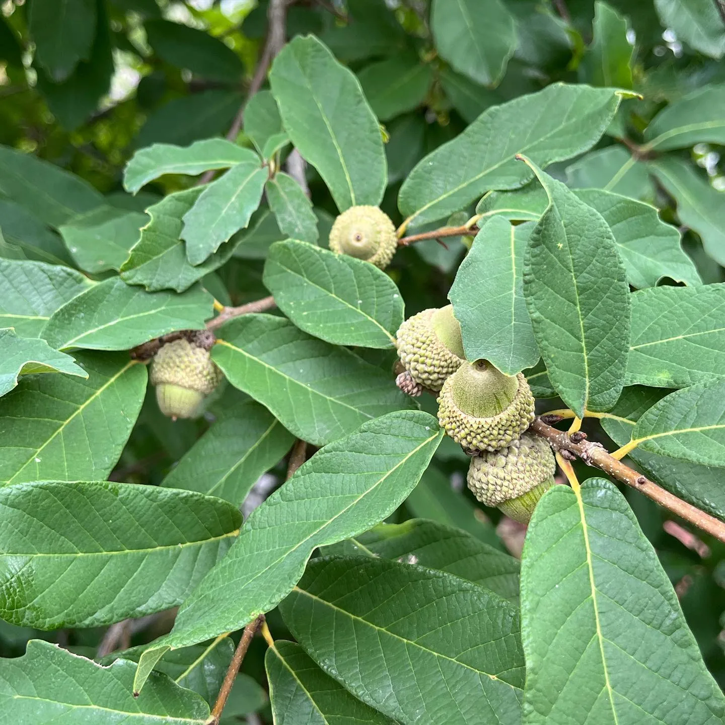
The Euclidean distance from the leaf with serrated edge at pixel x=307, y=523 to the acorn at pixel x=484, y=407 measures 4 centimeters.
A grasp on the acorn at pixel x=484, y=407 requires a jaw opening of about 2 centimeters.
